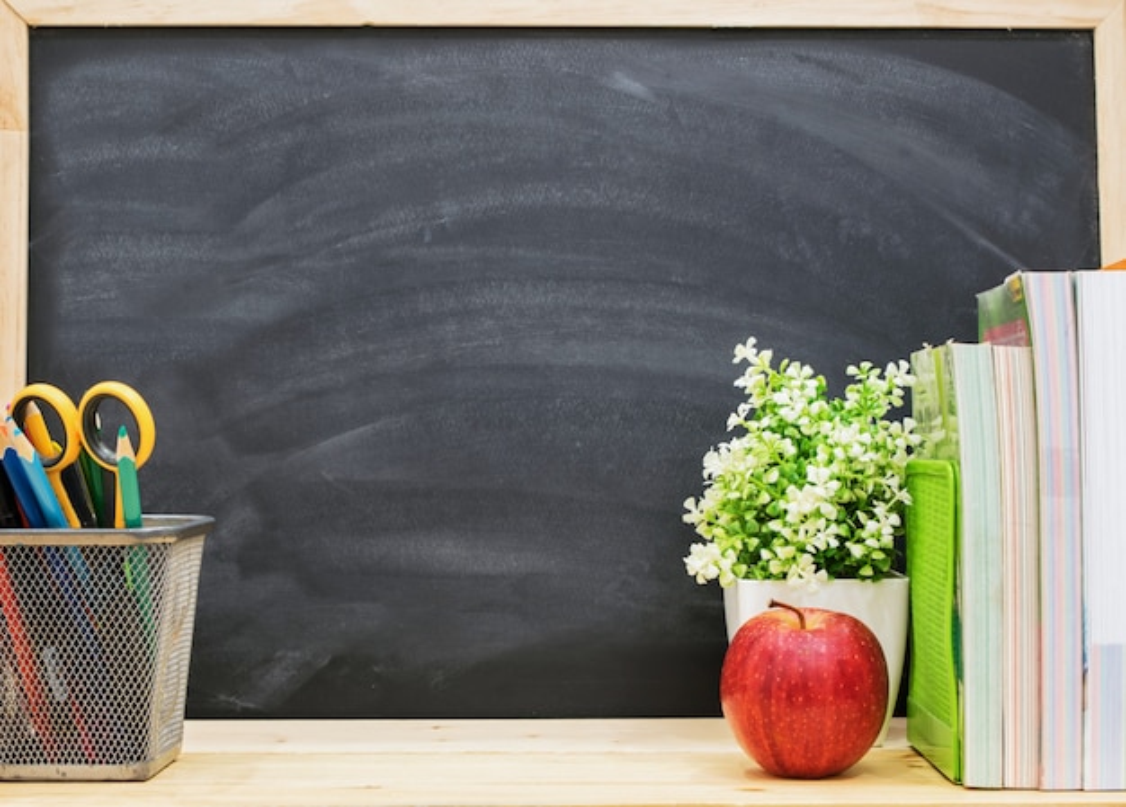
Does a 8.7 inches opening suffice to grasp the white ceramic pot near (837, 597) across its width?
yes

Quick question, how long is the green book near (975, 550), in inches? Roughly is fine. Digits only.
8

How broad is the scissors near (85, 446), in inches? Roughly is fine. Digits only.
3

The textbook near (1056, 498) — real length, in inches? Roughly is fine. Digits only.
9

